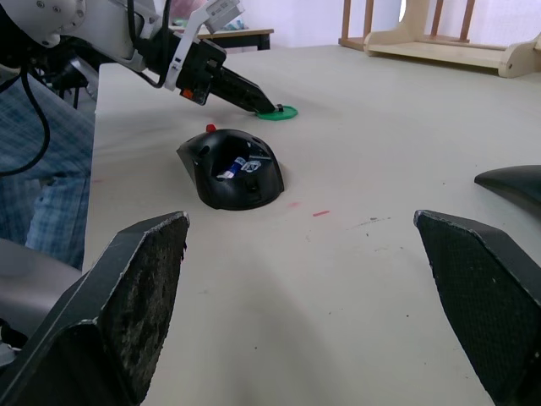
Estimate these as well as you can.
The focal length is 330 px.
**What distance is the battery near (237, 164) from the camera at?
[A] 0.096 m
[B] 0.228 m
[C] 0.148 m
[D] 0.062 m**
B

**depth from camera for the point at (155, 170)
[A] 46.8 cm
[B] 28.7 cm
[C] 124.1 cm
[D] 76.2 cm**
B

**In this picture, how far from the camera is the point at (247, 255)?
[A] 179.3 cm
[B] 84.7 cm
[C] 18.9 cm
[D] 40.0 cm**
C

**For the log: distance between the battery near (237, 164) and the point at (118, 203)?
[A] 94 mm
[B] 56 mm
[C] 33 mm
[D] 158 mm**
A

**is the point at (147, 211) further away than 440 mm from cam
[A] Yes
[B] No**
B

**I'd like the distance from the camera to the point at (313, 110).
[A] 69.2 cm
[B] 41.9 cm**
B

